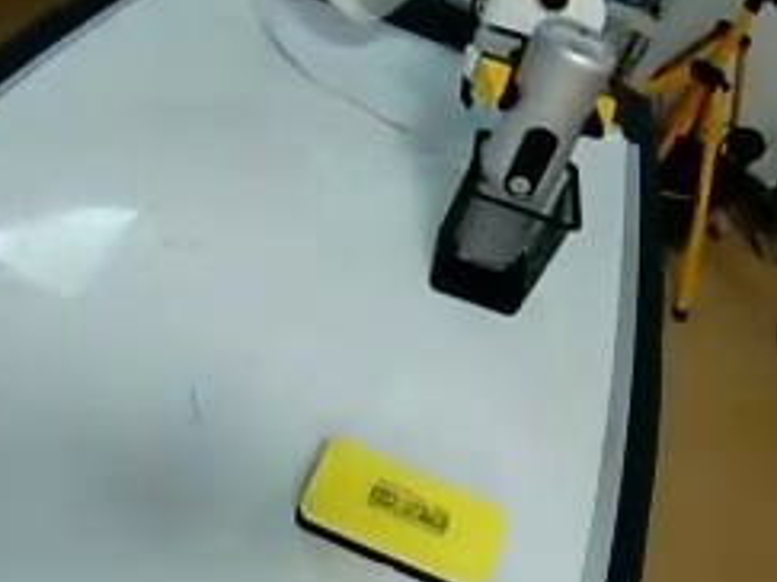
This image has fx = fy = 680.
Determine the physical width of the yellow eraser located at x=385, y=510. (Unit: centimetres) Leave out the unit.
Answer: 5.1
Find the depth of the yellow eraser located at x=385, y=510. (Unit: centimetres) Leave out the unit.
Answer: 35.2
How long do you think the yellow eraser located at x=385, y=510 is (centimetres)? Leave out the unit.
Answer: 10.9
